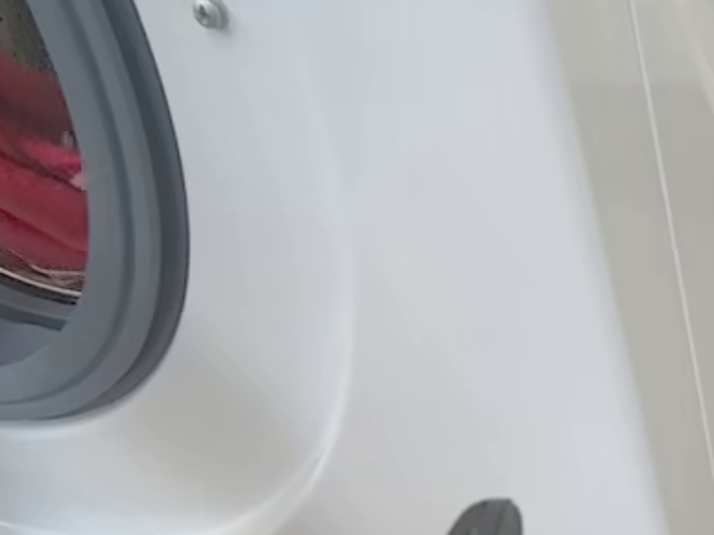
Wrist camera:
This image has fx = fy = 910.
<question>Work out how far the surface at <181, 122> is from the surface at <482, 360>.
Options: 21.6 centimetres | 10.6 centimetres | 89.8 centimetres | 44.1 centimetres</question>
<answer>10.6 centimetres</answer>
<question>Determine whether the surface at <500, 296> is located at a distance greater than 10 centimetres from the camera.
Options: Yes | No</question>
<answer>Yes</answer>
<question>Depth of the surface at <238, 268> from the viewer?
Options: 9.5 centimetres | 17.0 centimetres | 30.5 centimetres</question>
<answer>30.5 centimetres</answer>
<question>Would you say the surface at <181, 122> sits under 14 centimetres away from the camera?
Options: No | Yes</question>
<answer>No</answer>
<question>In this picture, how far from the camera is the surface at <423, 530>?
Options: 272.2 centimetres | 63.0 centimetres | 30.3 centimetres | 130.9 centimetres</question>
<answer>30.3 centimetres</answer>
